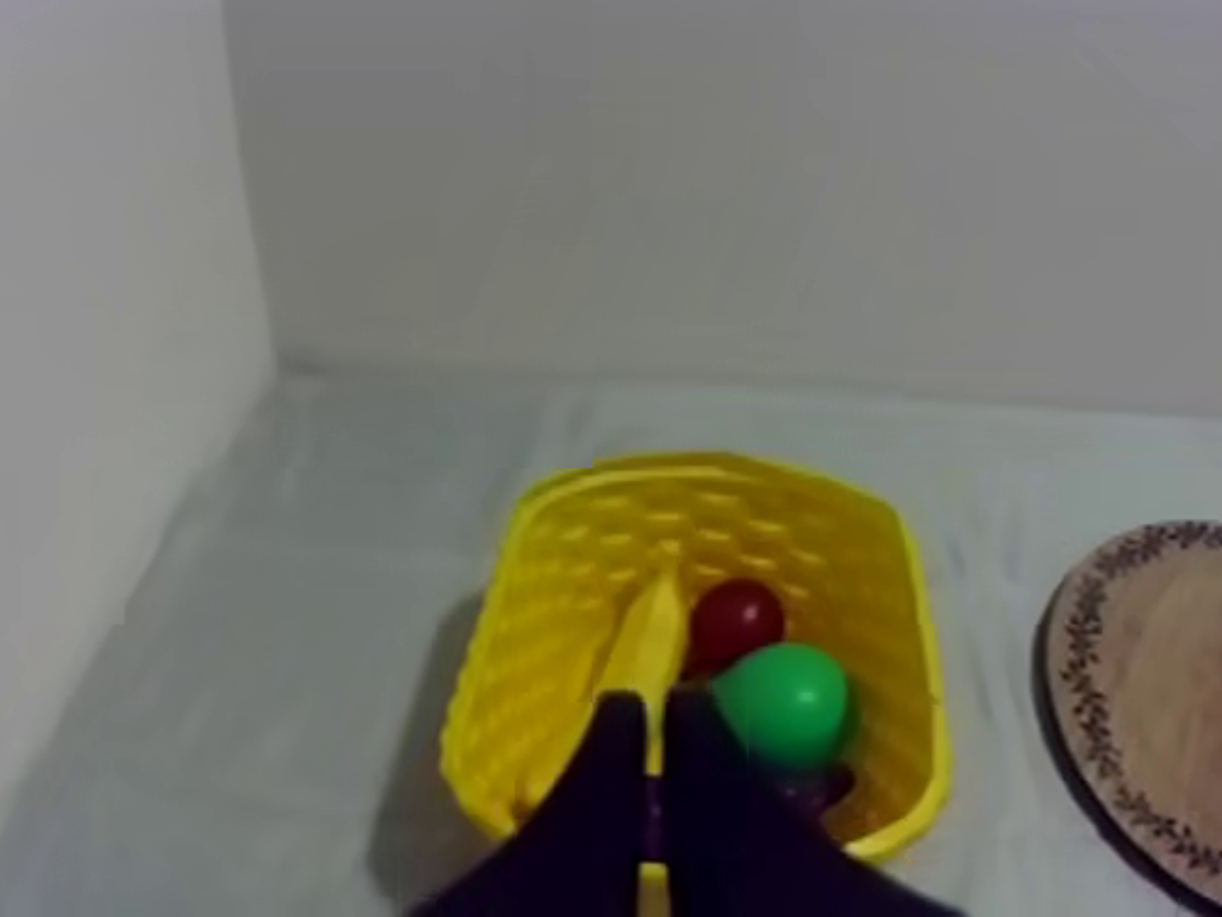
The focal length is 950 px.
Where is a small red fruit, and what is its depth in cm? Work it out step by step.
Pixel: (737, 620)
Edges: (688, 644), (777, 598)
Size in the image = sqrt((777 - 688)^2 + (644 - 598)^2) = 100 px
Actual size: about 5.0 cm
Distance = focal length * actual size / size in the image = 950 * 5.0 / 100 = 47.5 cm
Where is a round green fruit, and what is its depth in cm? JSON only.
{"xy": [789, 706], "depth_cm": 38.7}
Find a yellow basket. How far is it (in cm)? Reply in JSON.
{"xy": [547, 525], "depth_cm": 43.6}
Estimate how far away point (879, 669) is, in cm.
40.4
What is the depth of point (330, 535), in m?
0.564
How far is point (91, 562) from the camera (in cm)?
47.6
